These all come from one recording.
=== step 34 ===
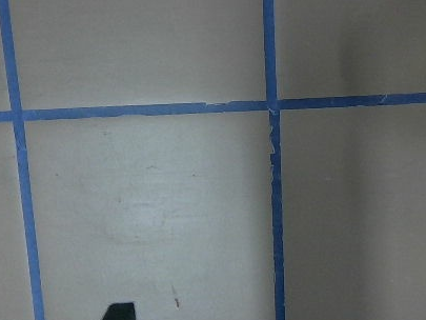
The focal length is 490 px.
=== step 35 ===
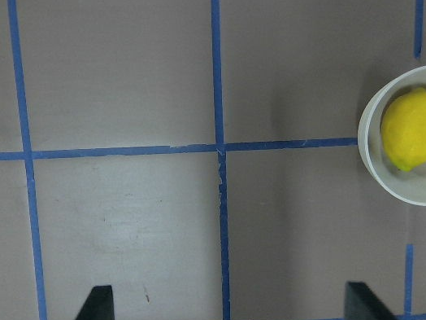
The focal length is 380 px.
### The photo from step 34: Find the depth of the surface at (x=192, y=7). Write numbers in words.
forty-four centimetres

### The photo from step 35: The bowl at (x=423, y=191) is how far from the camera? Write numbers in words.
forty-four centimetres

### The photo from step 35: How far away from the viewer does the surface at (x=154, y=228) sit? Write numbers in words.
forty-eight centimetres

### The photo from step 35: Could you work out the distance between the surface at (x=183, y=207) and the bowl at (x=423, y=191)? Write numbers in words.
twenty-eight centimetres

